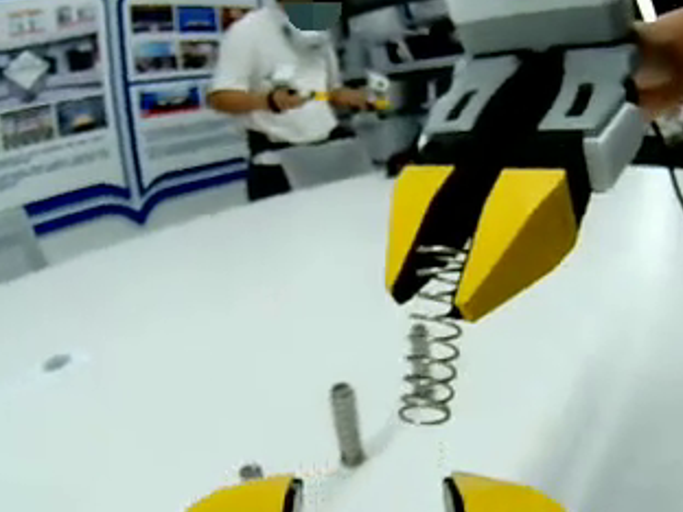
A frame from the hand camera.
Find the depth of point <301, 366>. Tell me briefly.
40.8cm or so.
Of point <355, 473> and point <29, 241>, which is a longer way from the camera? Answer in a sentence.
My answer is point <29, 241>.
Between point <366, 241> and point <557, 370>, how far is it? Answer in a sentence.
My estimate is 48.3cm.
